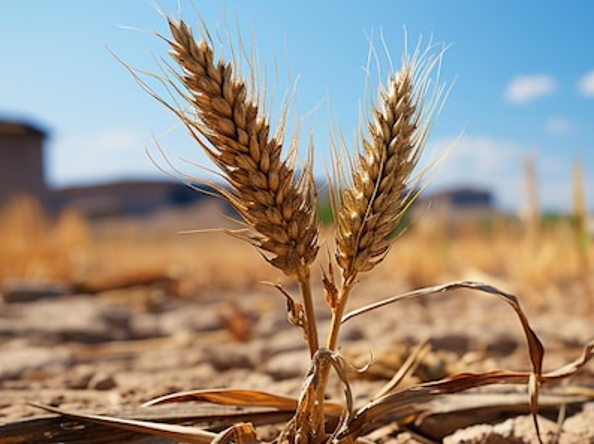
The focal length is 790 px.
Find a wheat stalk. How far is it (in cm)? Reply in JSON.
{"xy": [249, 162], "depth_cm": 24.4}
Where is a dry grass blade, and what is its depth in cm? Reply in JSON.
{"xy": [455, 386], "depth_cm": 27.6}
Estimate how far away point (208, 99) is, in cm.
24.1
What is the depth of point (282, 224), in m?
0.249
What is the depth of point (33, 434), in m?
0.304
